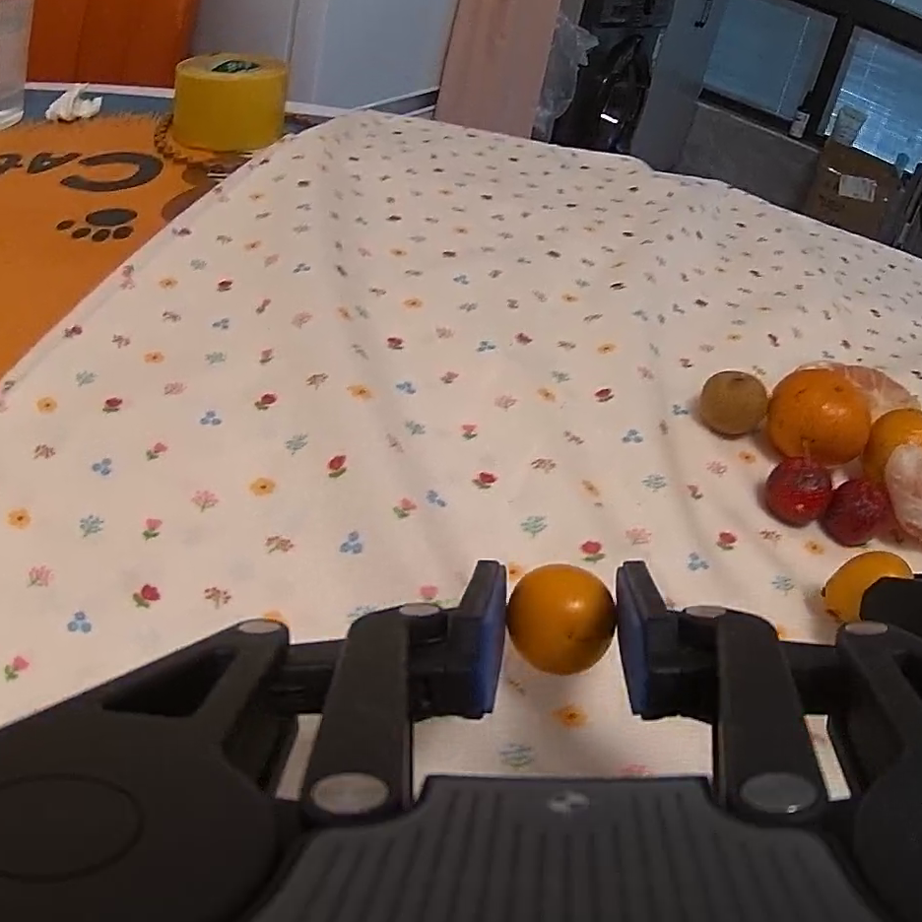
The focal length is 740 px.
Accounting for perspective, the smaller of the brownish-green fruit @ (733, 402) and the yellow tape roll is the brownish-green fruit.
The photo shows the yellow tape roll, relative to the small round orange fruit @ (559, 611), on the left.
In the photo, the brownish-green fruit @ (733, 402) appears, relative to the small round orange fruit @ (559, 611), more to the right.
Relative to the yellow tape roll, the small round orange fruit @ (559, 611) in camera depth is closer.
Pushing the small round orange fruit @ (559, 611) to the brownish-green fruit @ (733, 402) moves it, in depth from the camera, farther
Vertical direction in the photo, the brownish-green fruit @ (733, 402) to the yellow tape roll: up.
